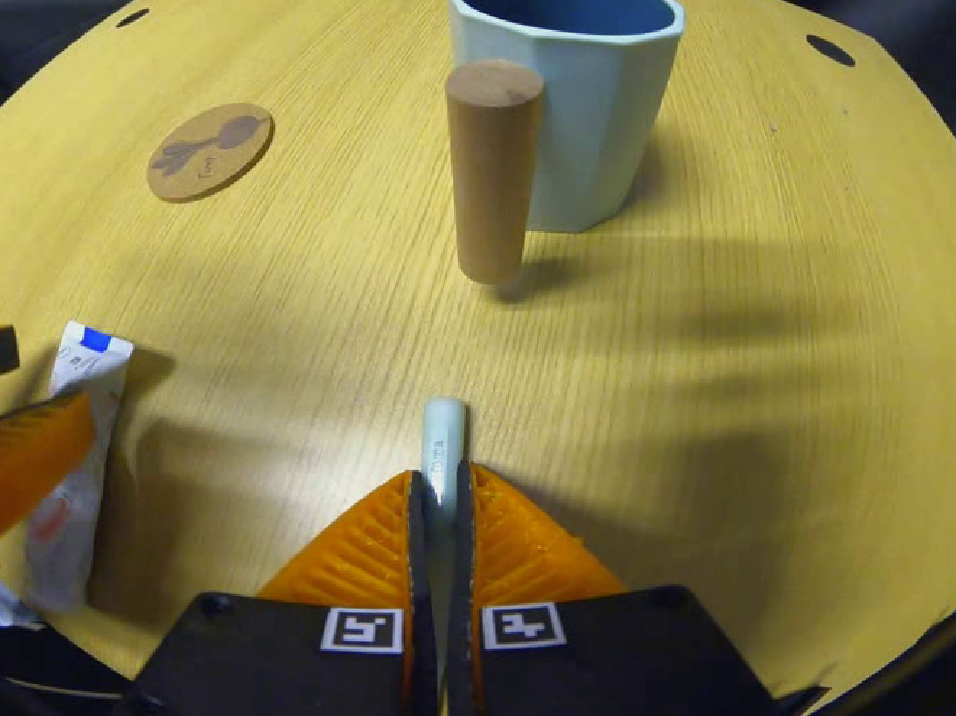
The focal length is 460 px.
### Could a parallel gripper set to 5 centimetres close around the wooden handle @ column 498, row 91?
yes

### The cup @ column 569, row 19 — depth? No need to be exact. Say it as you would aloud.
sixteen centimetres

